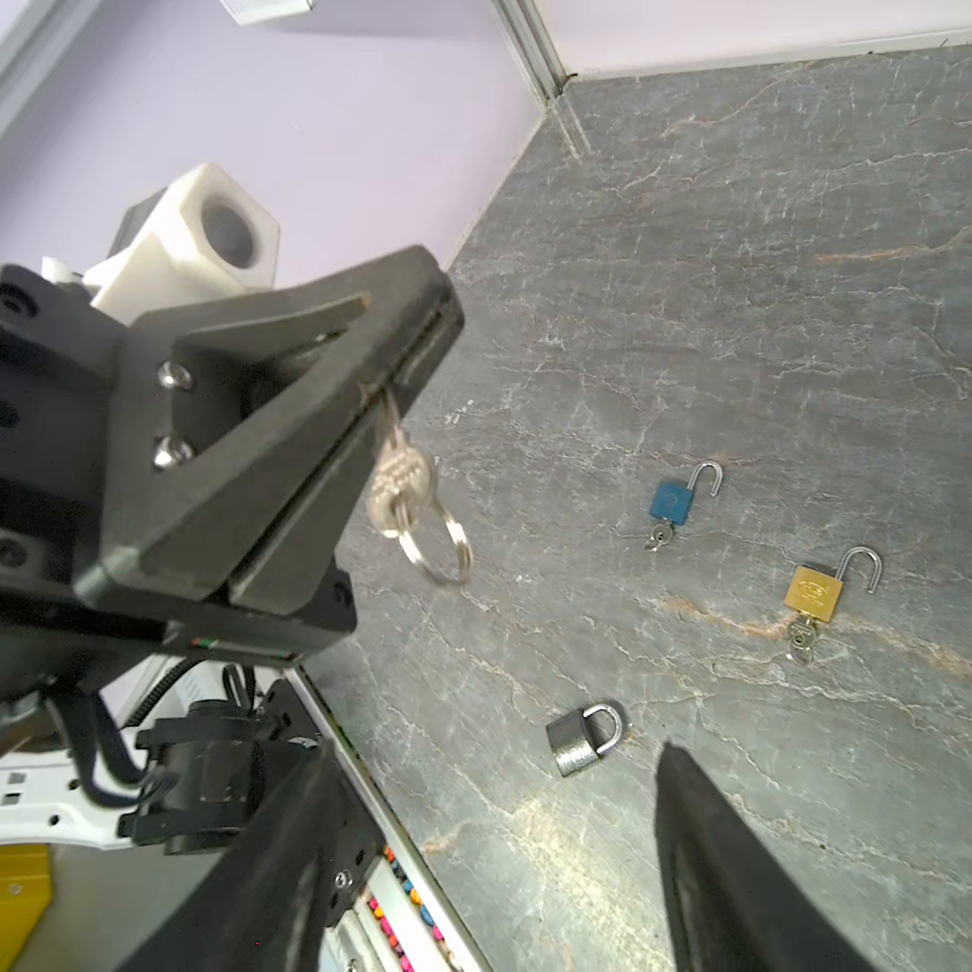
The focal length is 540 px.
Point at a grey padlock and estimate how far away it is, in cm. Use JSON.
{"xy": [581, 741], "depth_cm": 35.6}
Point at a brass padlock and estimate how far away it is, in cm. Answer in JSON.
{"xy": [813, 591], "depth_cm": 32.0}
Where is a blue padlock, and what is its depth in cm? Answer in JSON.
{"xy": [674, 500], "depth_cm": 38.8}
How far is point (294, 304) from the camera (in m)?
0.123
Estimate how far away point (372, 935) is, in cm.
39.4
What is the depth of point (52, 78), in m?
0.434
